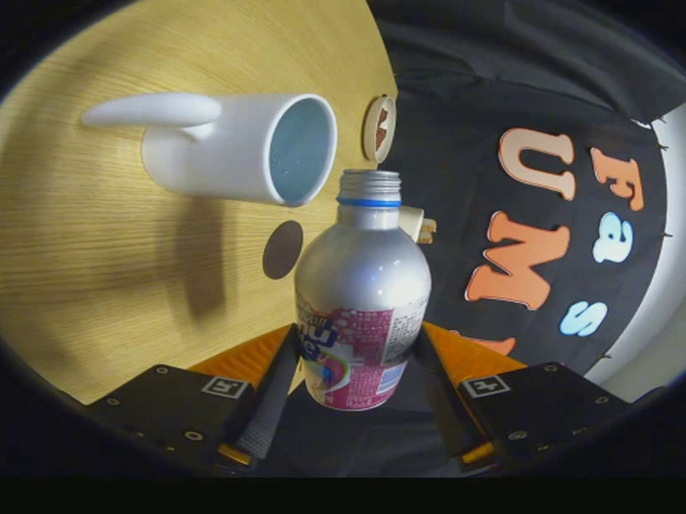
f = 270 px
Width of the silver bottle at column 363, row 280 please. Use cm.
Approximately 6.2 cm
